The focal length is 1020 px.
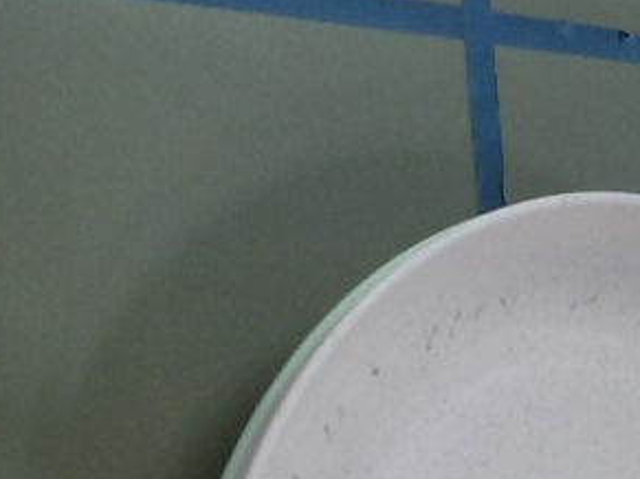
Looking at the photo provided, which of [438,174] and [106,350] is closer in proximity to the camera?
[106,350]

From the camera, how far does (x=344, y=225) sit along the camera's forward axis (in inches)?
10.22

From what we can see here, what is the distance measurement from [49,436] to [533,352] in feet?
0.387

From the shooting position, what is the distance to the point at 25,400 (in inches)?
8.51

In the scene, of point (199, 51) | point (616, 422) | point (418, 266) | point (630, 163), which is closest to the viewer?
point (418, 266)

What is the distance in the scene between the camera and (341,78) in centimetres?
26.6

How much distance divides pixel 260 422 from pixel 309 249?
0.056 metres

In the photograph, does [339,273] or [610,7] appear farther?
[610,7]

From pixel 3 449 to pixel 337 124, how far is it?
4.51 inches

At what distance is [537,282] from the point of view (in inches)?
9.91

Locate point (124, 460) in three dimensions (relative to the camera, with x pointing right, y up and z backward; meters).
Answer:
(-0.043, -0.049, -0.225)

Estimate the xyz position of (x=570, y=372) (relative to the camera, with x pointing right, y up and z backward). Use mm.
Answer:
(61, -33, -266)

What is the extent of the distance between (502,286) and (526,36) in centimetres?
8.7

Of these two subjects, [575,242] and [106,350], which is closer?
[106,350]

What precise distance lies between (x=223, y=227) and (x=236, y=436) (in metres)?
0.049

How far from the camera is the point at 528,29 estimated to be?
0.297 meters

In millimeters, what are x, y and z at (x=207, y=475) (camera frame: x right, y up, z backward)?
(-25, -53, -233)

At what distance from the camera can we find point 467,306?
0.793 feet

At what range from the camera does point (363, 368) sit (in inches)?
8.80

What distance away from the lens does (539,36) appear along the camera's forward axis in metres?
0.299

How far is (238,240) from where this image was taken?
0.245 m

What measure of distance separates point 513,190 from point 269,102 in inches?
2.92

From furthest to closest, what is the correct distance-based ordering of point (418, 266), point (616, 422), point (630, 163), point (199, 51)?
1. point (630, 163)
2. point (616, 422)
3. point (199, 51)
4. point (418, 266)
